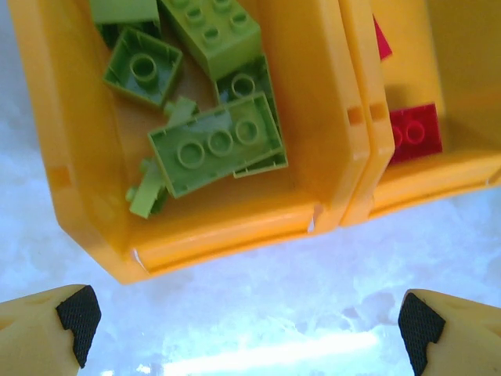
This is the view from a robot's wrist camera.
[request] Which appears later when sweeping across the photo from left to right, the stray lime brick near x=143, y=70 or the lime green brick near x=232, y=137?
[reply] the lime green brick
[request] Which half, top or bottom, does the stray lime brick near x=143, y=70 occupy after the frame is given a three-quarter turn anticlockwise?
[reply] top
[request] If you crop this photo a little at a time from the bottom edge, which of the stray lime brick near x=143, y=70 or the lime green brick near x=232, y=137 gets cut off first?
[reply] the lime green brick
